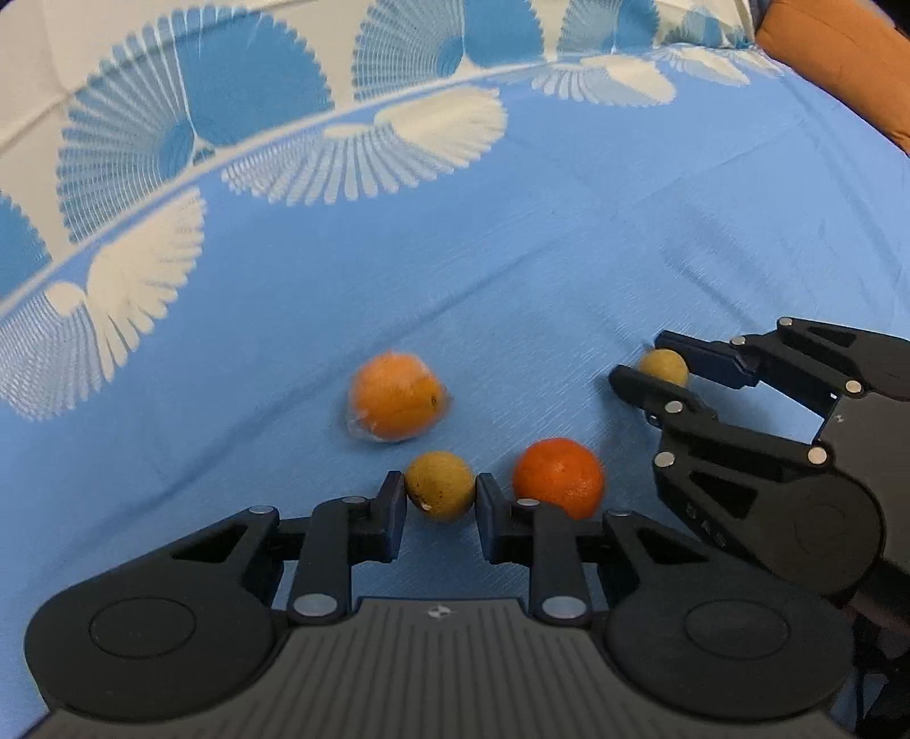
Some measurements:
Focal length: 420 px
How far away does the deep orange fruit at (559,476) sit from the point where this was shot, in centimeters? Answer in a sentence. The depth of the deep orange fruit at (559,476) is 15.0 cm.
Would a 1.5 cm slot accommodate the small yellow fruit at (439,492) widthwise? no
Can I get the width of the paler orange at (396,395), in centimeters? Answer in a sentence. A gripper closing on the paler orange at (396,395) needs an opening of about 3.9 cm.
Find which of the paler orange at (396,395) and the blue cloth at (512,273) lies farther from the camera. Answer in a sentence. Of the paler orange at (396,395) and the blue cloth at (512,273), the camera is farther from the blue cloth.
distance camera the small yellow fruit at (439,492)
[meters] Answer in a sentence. Looking through the camera, the small yellow fruit at (439,492) is about 0.137 m away.
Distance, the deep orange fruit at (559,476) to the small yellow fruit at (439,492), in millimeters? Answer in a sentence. The 3D distance between the deep orange fruit at (559,476) and the small yellow fruit at (439,492) comes to 46 mm.
